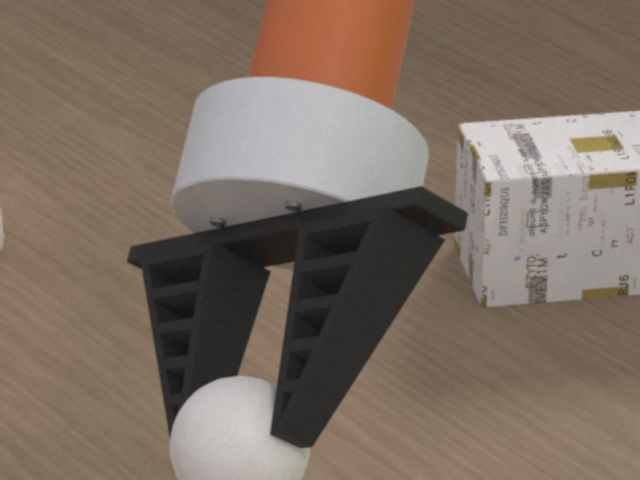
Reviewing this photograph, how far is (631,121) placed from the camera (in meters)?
1.164

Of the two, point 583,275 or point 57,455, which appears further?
point 583,275

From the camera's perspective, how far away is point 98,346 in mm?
1108

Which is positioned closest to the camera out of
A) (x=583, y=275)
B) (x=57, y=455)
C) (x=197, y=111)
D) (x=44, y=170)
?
(x=197, y=111)

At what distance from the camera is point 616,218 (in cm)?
112.7

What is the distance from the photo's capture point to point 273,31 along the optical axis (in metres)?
0.676

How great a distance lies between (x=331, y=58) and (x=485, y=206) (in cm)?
45.4

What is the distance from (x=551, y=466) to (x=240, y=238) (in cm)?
38.2

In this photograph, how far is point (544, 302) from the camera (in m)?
1.144

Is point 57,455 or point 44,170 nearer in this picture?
point 57,455

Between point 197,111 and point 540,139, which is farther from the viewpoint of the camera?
point 540,139

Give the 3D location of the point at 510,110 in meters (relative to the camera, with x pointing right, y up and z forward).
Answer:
(0.113, 0.077, 1.345)

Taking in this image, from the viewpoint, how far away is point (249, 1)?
4.903ft

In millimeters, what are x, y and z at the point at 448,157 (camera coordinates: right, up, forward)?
(73, 47, 1290)

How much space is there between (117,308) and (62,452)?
131 mm

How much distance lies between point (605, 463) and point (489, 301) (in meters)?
0.145

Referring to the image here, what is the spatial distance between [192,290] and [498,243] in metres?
0.465

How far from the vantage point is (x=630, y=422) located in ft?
3.436

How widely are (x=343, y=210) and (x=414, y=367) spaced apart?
45.9 centimetres

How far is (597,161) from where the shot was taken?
3.686 feet

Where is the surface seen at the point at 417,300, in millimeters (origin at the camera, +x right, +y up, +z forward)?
(49, -31, 1147)

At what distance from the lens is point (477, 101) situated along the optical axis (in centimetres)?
135.7

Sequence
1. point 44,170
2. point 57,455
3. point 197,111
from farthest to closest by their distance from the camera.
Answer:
point 44,170, point 57,455, point 197,111
